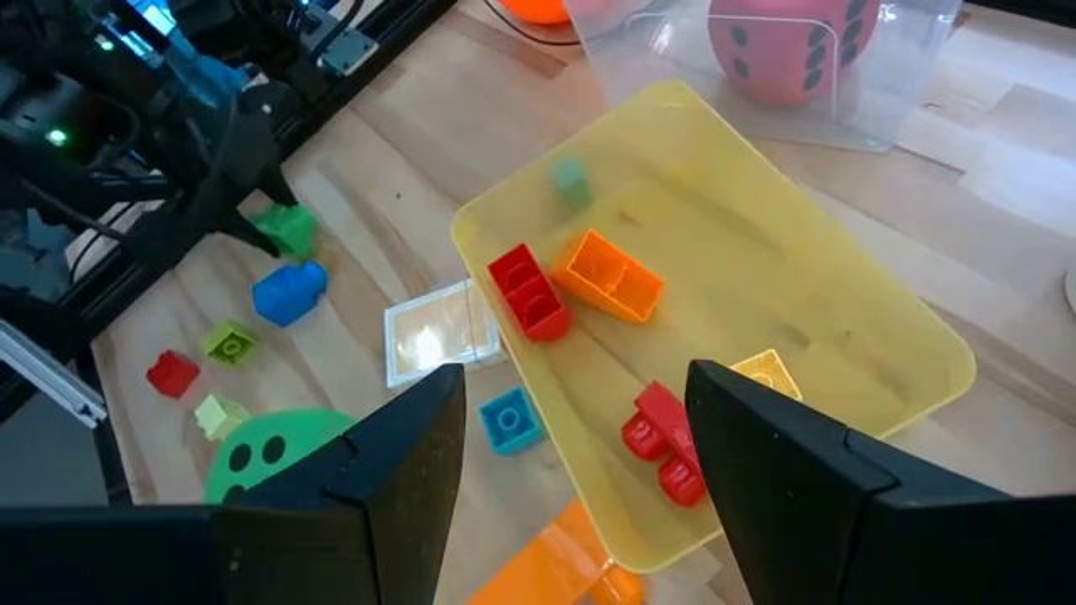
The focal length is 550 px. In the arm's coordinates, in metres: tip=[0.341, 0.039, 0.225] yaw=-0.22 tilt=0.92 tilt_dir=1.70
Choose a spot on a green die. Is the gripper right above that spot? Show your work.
Green die: pixel (274, 439)
Where the gripper would land: (728, 518)
Gap right in the picture ≈ -0.246 m
Gap up in the picture ≈ 0.044 m
Picture right, in the arm's axes = (cos(yaw), sin(yaw)) = (cos(-0.22), sin(-0.22)) = (0.976, -0.218)
Picture up, in the arm's axes = (-sin(yaw), cos(yaw)) = (0.218, 0.976)
Move = gap right × picture right + gap up × picture up = -0.246 × (0.976, -0.218) + 0.044 × (0.218, 0.976) = (-0.231, 0.097) m
Target = tip + move = (0.341, 0.039) + (-0.231, 0.097) = (0.110, 0.136) m
Distance to move = √((-0.231)² + 0.097²) = 0.251 m
Lined up (within 0.02 m)? 0.251 ≥ 0.02, so no
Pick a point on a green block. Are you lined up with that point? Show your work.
Green block: pixel (286, 224)
Where the gripper would land: (728, 518)
Gap right in the picture ≈ -0.331 m
Gap up in the picture ≈ 0.251 m
Picture right, in the arm's axes = (cos(yaw), sin(yaw)) = (cos(-0.22), sin(-0.22)) = (0.976, -0.218)
Picture up, in the arm's axes = (-sin(yaw), cos(yaw)) = (0.218, 0.976)
Move = gap right × picture right + gap up × picture up = -0.331 × (0.976, -0.218) + 0.251 × (0.218, 0.976) = (-0.268, 0.317) m
Target = tip + move = (0.341, 0.039) + (-0.268, 0.317) = (0.073, 0.356) m
Distance to move = √((-0.268)² + 0.317²) = 0.415 m
Lined up (within 0.02 m)? 0.415 ≥ 0.02, so no
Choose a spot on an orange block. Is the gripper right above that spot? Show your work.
Orange block: pixel (599, 274)
Where the gripper would land: (728, 518)
Gap right in the picture ≈ -0.054 m
Gap up in the picture ≈ 0.147 m
Picture right, in the arm's axes = (cos(yaw), sin(yaw)) = (cos(-0.22), sin(-0.22)) = (0.976, -0.218)
Picture up, in the arm's axes = (-sin(yaw), cos(yaw)) = (0.218, 0.976)
Move = gap right × picture right + gap up × picture up = -0.054 × (0.976, -0.218) + 0.147 × (0.218, 0.976) = (-0.021, 0.155) m
Target = tip + move = (0.341, 0.039) + (-0.021, 0.155) = (0.320, 0.194) m
Distance to move = √((-0.021)² + 0.155²) = 0.156 m
Lined up (within 0.02 m)? 0.156 ≥ 0.02, so no
